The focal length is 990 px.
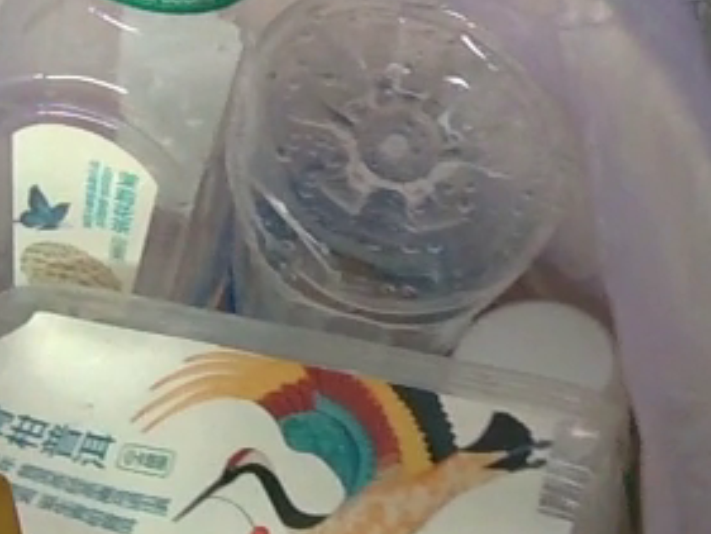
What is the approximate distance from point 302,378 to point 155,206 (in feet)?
0.18

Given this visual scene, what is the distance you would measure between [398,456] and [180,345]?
48mm

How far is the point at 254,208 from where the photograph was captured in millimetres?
206

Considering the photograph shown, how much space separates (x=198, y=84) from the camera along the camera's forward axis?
0.20 metres

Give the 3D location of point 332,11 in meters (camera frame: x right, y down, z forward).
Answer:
(-0.005, -0.050, 0.190)

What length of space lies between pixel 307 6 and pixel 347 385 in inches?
2.91

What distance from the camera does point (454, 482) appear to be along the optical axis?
16.4cm

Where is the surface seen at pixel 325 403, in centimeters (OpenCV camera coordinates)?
(-0.5, 2.3, 17.5)

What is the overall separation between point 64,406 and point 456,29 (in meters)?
0.10

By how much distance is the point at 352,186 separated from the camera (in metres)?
0.20

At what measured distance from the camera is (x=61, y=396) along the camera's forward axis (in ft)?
0.62

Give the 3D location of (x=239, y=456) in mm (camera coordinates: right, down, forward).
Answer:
(-20, 32, 173)

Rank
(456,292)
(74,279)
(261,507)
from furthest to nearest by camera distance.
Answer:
(74,279), (456,292), (261,507)

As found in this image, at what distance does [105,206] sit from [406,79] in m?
0.07

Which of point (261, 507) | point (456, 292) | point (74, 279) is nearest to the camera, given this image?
point (261, 507)

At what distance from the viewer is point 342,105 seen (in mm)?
194

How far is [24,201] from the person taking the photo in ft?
0.70

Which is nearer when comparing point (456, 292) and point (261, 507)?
point (261, 507)

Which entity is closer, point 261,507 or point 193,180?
point 261,507

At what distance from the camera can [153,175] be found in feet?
0.67

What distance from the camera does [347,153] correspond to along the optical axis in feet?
0.64

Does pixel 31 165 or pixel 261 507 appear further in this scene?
pixel 31 165
